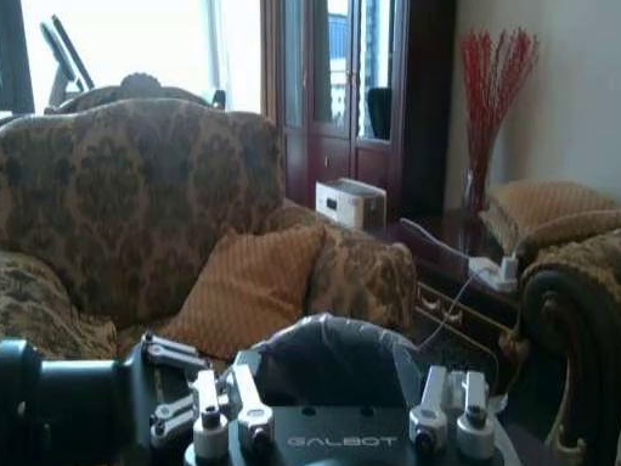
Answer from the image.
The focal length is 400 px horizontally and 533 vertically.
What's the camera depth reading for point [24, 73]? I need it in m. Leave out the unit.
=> 2.73
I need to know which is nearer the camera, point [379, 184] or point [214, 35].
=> point [379, 184]
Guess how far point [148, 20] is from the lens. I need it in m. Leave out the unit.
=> 3.12
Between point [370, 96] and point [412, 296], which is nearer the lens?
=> point [412, 296]
